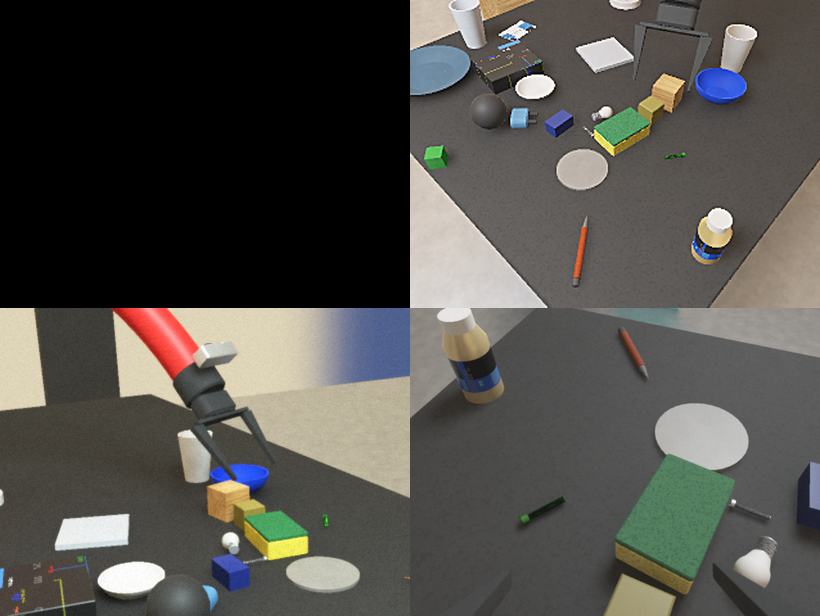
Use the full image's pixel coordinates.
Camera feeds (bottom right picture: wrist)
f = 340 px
From where this photo was taken, how far away is the bolt @ (x=540, y=510) (cm)? No need to be exact. Use a full sentence.
=> In camera coordinates, the bolt @ (x=540, y=510) has a depth of 28 centimetres.
camera to the coaster @ (x=702, y=435) distance pls
Use cm. No need to be exact. Use a full sentence.
=> From where the picture was taken, the coaster @ (x=702, y=435) is about 33 centimetres away.
Where along the depth axis is the bottle @ (x=470, y=355), counting from the camera (cm)? No need to be exact. Use a full sentence.
=> The distance between the camera and the bottle @ (x=470, y=355) comes out to 32 centimetres.
In this picture, how far from the camera is the block @ (x=811, y=497) (cm)? No need to be exact. Use a full sentence.
=> The camera is separated from the block @ (x=811, y=497) by 26 centimetres.
Would the bulb @ (x=757, y=561) be farther from the viewpoint than the surface at (x=809, y=523)? Reply YES or NO.
=> NO
